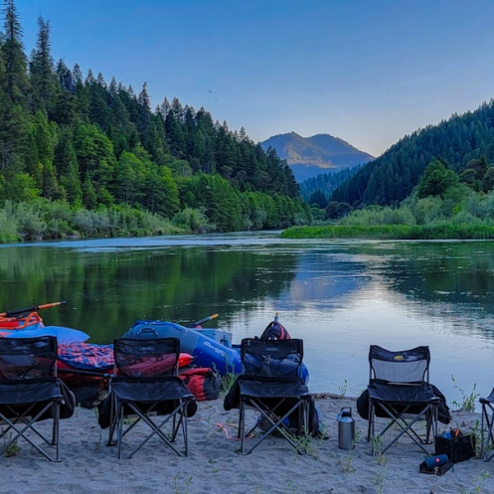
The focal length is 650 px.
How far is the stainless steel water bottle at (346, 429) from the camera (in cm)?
522.3
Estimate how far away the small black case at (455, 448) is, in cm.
496.5
